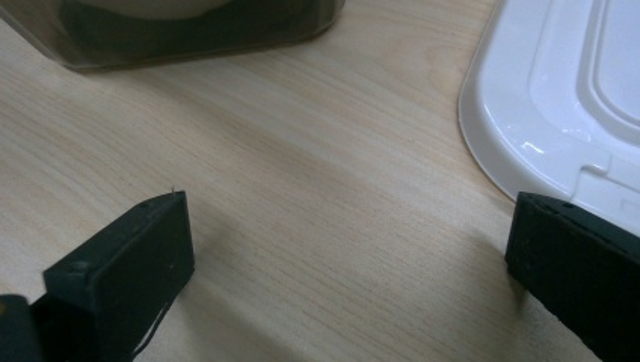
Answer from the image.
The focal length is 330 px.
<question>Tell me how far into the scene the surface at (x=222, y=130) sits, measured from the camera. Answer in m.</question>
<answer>roughly 0.118 metres</answer>
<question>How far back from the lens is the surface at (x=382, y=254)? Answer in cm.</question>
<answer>roughly 9.7 centimetres</answer>
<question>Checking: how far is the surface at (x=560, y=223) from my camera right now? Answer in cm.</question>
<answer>roughly 6.7 centimetres</answer>
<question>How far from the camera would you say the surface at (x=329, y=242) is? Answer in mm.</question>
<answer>roughly 99 millimetres</answer>
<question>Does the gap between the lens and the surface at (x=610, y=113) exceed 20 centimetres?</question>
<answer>nope</answer>
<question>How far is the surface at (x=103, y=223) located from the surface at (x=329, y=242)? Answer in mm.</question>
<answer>roughly 71 millimetres</answer>
